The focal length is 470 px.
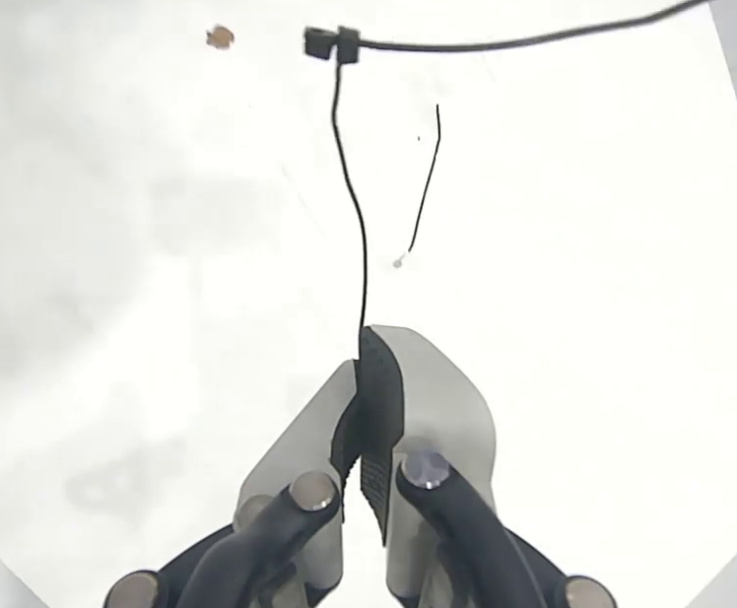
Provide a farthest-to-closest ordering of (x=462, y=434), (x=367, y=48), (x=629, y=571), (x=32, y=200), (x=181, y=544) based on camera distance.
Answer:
(x=629, y=571) → (x=367, y=48) → (x=181, y=544) → (x=32, y=200) → (x=462, y=434)

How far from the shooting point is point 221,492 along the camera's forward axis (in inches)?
10.45

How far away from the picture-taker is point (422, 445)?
0.088 m

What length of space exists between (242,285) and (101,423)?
100mm

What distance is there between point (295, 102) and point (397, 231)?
0.093 metres

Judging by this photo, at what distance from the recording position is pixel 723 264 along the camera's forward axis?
1.322 ft

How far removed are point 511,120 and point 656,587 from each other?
41.5 cm

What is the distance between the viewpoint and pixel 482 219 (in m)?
0.317

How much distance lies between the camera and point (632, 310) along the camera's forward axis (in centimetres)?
36.8

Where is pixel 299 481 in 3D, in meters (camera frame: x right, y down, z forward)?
(-0.013, 0.032, 0.082)

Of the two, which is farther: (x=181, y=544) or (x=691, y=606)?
(x=691, y=606)

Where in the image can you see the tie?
(353,206)

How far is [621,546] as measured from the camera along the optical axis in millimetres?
380

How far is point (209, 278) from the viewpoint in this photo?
26.0 cm

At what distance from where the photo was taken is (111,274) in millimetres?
244

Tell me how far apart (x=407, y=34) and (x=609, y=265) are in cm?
21.7

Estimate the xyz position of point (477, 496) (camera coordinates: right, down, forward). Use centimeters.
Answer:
(1.7, 3.2, 7.6)

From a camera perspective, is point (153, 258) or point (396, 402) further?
point (153, 258)
